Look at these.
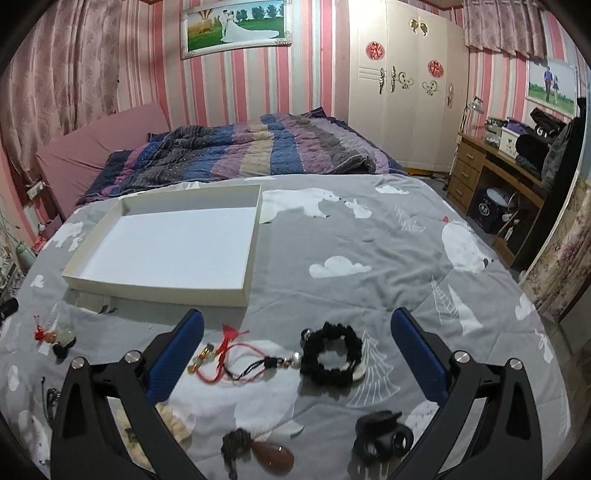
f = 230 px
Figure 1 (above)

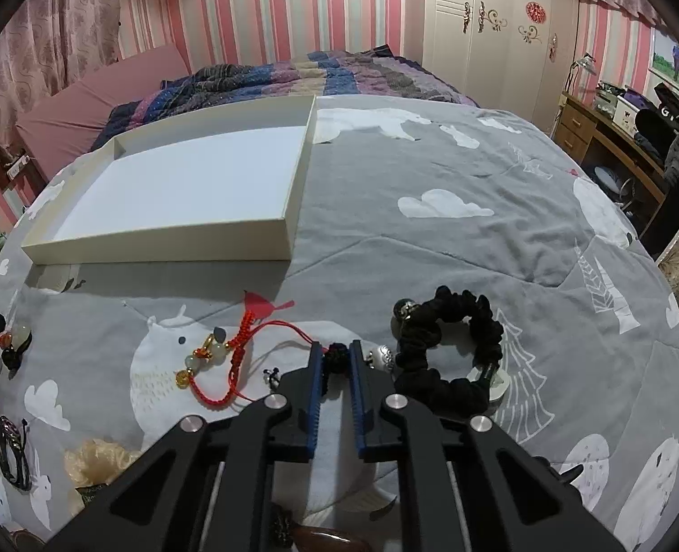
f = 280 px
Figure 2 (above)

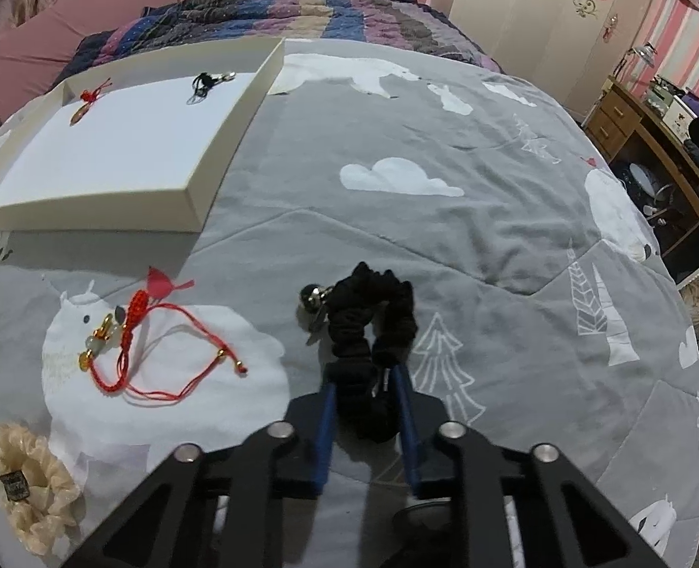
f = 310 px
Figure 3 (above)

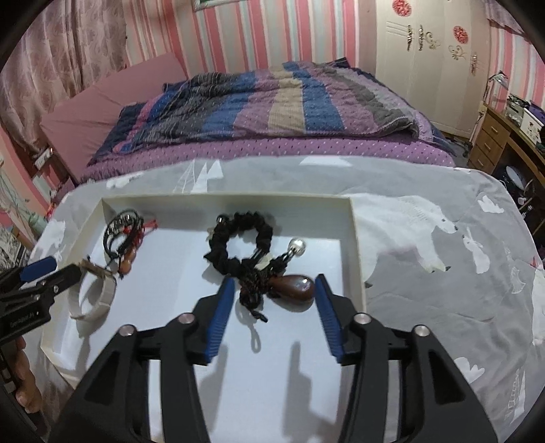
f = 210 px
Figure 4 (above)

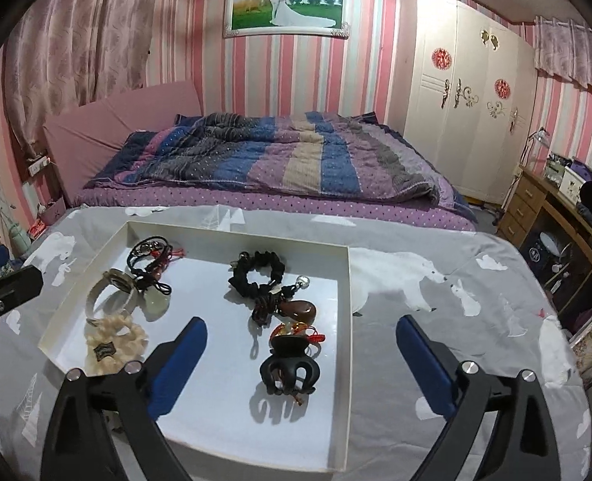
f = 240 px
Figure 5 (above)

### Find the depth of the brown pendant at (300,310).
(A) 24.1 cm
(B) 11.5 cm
(A) 24.1 cm

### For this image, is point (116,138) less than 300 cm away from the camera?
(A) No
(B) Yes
(B) Yes

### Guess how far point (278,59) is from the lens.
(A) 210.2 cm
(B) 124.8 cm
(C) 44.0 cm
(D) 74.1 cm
(A) 210.2 cm

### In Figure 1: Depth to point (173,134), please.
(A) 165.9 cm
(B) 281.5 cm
(A) 165.9 cm

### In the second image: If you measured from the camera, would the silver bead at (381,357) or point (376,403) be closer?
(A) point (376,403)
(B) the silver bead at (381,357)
(A) point (376,403)

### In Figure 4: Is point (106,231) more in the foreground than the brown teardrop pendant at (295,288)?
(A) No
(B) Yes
(A) No

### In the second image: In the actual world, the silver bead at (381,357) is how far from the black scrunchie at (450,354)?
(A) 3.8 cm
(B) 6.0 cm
(A) 3.8 cm

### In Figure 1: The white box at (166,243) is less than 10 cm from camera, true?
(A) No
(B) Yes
(A) No

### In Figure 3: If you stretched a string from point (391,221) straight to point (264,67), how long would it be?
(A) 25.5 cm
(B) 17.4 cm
(B) 17.4 cm

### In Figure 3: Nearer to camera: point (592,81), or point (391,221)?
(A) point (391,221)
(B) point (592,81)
(A) point (391,221)

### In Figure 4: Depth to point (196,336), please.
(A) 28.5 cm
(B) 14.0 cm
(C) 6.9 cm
(C) 6.9 cm

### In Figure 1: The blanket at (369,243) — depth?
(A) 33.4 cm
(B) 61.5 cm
(A) 33.4 cm

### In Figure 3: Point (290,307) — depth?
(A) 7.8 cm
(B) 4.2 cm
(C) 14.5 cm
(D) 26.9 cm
(C) 14.5 cm

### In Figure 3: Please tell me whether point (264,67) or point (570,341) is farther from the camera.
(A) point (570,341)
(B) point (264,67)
(B) point (264,67)

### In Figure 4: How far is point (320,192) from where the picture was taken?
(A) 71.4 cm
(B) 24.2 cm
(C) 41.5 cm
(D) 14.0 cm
(B) 24.2 cm

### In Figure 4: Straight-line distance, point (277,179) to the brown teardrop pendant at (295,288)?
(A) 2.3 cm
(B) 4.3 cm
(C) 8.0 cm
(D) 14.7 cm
(D) 14.7 cm

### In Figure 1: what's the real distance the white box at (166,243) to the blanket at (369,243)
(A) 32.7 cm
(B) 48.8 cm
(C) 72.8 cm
(A) 32.7 cm

